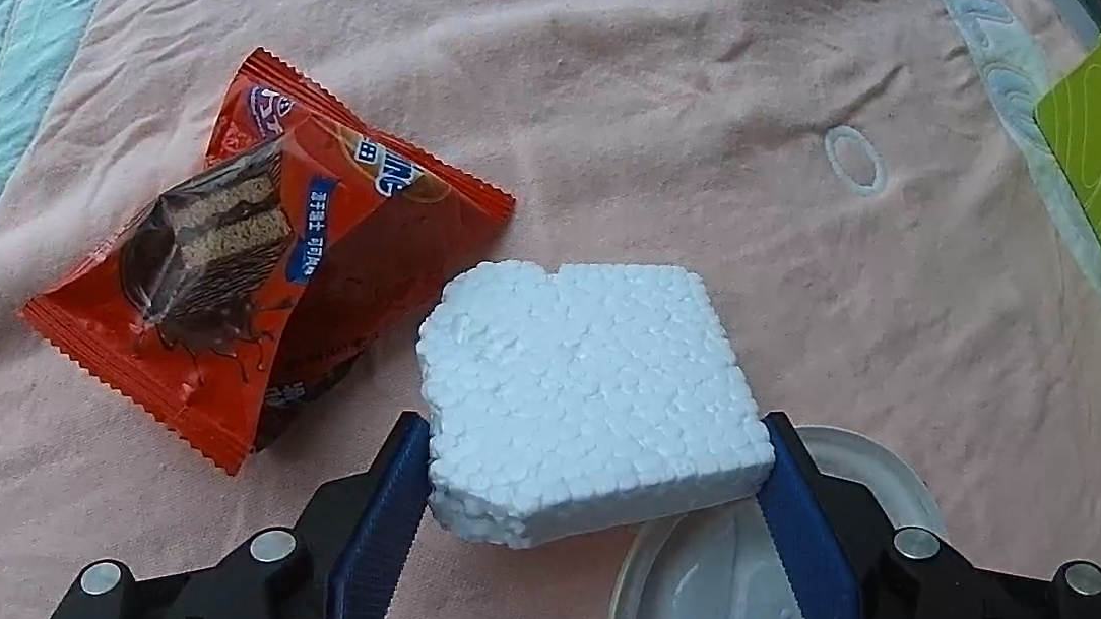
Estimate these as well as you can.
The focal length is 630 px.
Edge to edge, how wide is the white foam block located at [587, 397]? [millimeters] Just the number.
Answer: 61
